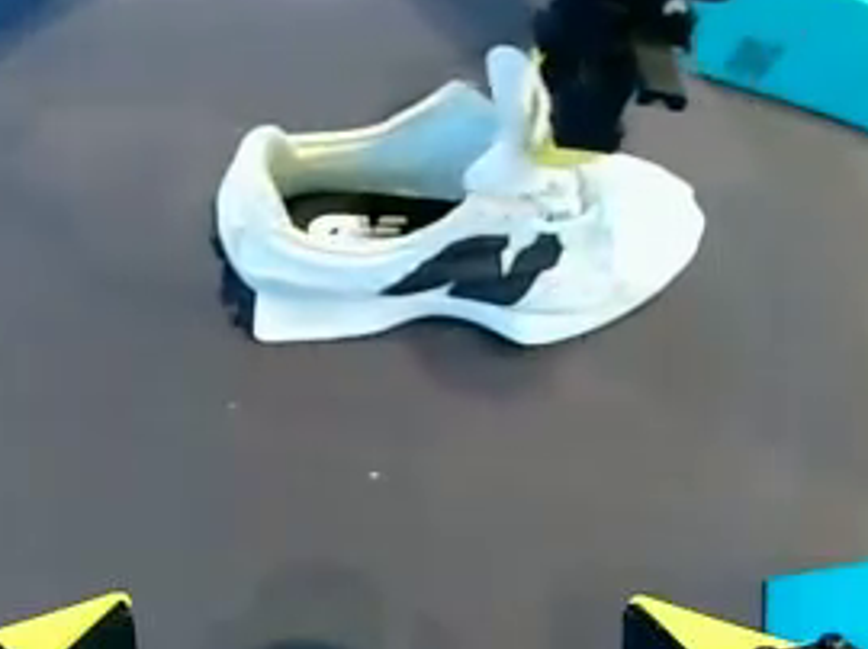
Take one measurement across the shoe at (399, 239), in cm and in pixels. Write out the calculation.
Real size ≈ 26.2 cm
Endpoints: (225, 298), (637, 159)
Size in the image = √((637 − 225)² + (298 − 159)²) = 435 px
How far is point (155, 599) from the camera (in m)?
0.333
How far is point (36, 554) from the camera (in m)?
0.333
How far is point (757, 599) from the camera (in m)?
0.354
